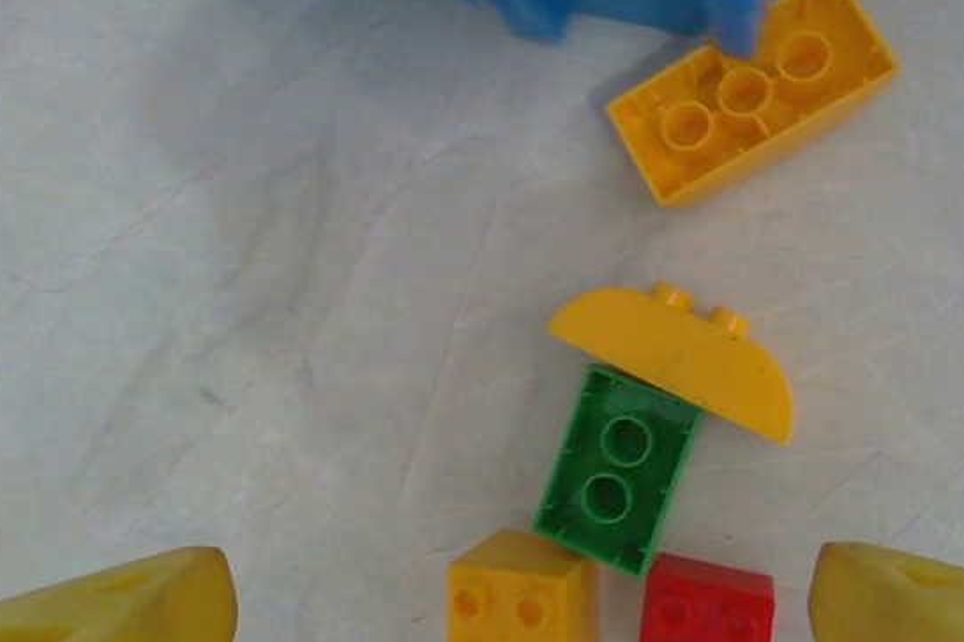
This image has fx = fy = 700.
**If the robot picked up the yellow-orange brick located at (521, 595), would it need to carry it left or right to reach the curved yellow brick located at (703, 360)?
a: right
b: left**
a: right

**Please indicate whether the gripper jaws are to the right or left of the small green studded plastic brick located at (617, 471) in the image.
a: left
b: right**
a: left

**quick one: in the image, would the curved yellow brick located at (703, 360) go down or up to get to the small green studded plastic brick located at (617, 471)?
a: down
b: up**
a: down

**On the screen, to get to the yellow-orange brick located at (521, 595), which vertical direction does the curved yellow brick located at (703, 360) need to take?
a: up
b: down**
b: down

